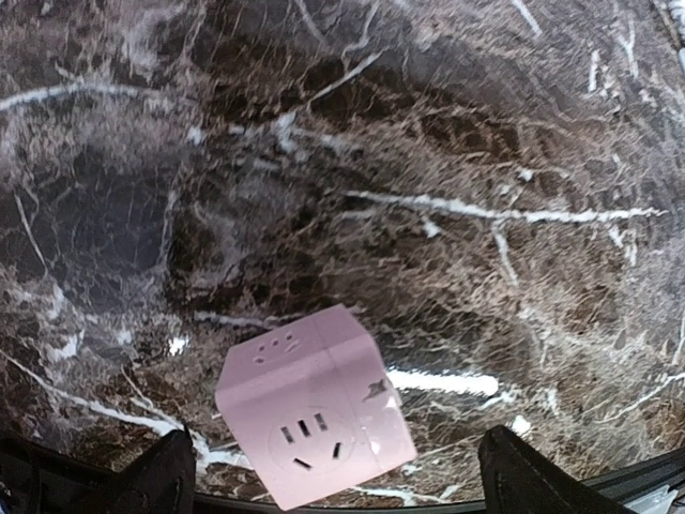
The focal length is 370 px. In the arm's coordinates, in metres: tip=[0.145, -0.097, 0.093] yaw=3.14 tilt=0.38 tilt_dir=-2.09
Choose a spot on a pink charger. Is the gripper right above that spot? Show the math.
Pink charger: pixel (307, 401)
Going straight down, the gripper lands at: (326, 409)
Gap right in the image ≈ -0.006 m
Gap up in the image ≈ 0.004 m
Image right, in the arm's axes = (cos(yaw), sin(yaw)) = (cos(3.14), sin(3.14)) = (-1.000, 0.002)
Image up, in the arm's axes = (-sin(yaw), cos(yaw)) = (-0.002, -1.000)
Move = gap right · image right + gap up · image up = -0.006 · (-1.000, 0.002) + 0.004 · (-0.002, -1.000) = (0.006, -0.004) m
New position = tip + move = (0.145, -0.097) + (0.006, -0.004) = (0.151, -0.101) m
Distance to move = √(0.006² + (-0.004)²) = 0.007 m
Lined up (within 0.02 m)? 0.007 < 0.02, so yes
